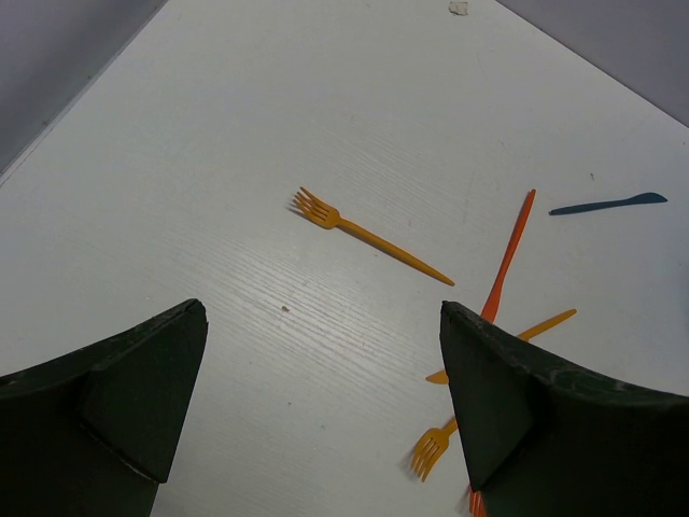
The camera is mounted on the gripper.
- Euclidean distance to the orange fork at 366,236 from fingertips (cm): 26.4
